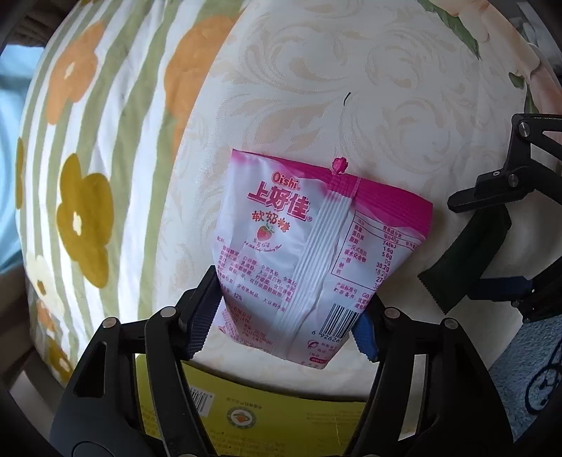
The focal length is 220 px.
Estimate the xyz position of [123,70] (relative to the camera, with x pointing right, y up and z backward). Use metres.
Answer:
(-0.307, 0.283, -0.264)

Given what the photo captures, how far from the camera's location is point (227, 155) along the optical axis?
11.6 centimetres

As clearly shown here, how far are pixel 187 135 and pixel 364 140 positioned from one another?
104 mm

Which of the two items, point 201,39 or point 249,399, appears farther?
point 201,39

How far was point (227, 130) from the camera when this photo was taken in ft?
0.372

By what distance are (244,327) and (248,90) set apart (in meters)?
0.126

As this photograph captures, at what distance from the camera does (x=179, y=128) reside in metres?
0.251

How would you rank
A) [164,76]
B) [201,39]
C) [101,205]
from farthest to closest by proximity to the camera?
[101,205] → [164,76] → [201,39]

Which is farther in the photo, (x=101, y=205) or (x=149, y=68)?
(x=101, y=205)

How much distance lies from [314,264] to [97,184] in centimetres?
44.8

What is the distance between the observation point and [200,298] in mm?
82

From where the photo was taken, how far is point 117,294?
0.356m

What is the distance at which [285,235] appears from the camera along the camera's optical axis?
3.54 inches

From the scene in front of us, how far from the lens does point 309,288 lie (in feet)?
0.281

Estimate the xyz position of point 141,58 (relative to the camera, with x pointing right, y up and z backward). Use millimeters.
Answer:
(-259, 292, -258)

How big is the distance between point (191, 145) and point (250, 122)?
0.042 meters

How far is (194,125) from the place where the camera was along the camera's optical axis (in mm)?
119
